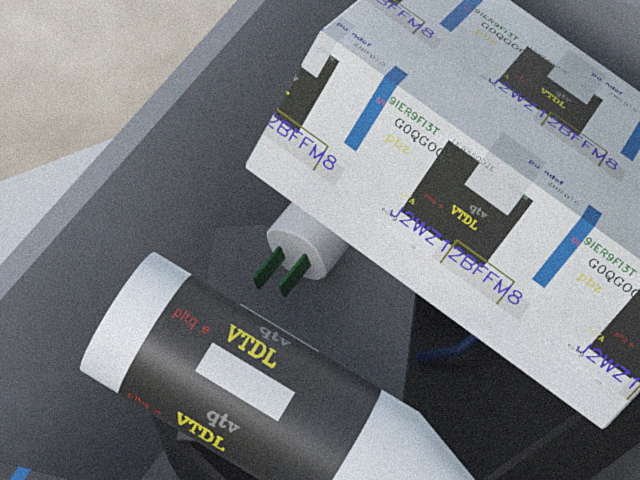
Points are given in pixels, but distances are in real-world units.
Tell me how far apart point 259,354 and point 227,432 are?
0.027m

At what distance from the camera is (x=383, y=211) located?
47.3cm

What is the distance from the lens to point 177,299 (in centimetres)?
45.3

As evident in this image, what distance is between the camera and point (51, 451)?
22.56 inches

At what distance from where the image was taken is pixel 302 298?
0.541m

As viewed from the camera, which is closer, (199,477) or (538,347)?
(538,347)

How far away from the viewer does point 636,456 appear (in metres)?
0.602

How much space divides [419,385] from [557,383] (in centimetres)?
11.0

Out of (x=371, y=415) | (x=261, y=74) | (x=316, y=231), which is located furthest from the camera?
(x=261, y=74)

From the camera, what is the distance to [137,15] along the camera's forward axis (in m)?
1.026

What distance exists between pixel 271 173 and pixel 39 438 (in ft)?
0.529

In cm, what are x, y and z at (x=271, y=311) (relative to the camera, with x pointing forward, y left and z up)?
(54.4, 1.9, -2.8)

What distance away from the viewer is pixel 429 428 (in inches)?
18.25

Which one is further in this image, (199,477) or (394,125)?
(199,477)

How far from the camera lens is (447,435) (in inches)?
21.68

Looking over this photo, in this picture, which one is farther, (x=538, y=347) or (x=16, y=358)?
(x=16, y=358)

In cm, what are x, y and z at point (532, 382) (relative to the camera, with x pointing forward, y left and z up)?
(56.4, -8.7, -5.8)

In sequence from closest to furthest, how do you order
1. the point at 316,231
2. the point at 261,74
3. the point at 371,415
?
the point at 371,415, the point at 316,231, the point at 261,74

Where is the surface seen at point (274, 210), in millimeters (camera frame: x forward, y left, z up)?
(640, 21, 14)

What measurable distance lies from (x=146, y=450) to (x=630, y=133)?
0.273 meters

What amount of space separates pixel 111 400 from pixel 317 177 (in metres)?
0.172

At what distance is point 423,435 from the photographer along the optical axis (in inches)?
17.98

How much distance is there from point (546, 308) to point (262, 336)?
9.6cm
